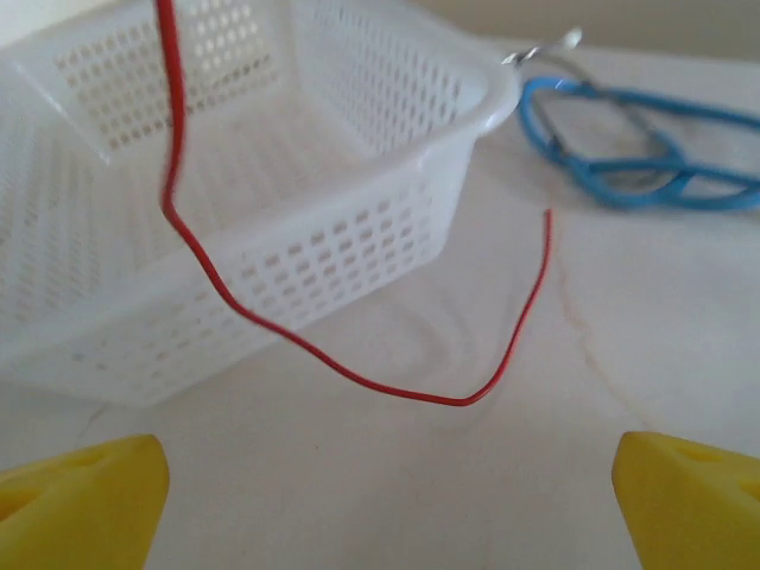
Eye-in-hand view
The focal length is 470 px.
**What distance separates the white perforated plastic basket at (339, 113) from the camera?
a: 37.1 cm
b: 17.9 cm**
a

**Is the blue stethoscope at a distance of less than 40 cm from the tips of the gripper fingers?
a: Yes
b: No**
a

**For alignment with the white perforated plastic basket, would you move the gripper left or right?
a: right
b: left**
b

